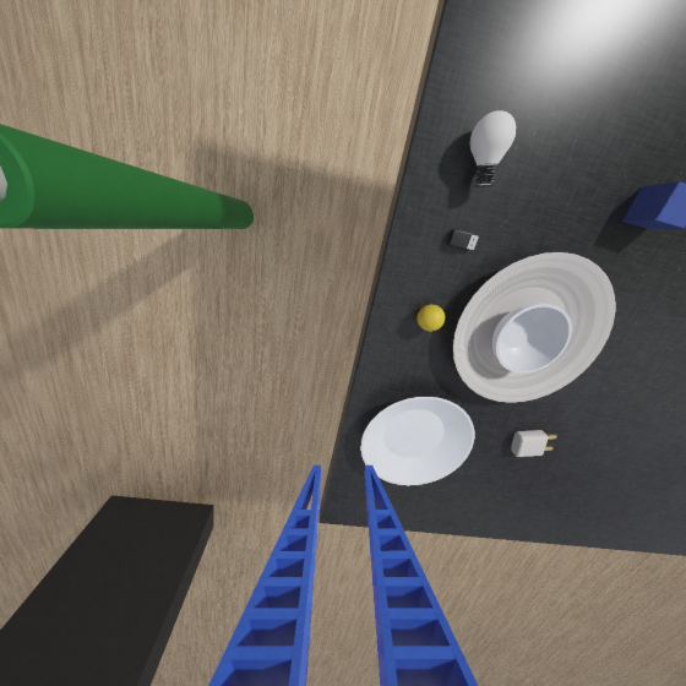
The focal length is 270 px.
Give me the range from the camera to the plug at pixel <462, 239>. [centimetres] Roughly 28.3 cm.
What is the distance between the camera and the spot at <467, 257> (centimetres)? Roughly 30.0 cm.
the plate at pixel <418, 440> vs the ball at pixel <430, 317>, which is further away Probably the plate.
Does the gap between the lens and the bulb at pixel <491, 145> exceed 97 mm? Yes
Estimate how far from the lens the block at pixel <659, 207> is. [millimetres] The depth is 259 mm.
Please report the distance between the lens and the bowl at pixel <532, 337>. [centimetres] Approximately 33.2 cm.
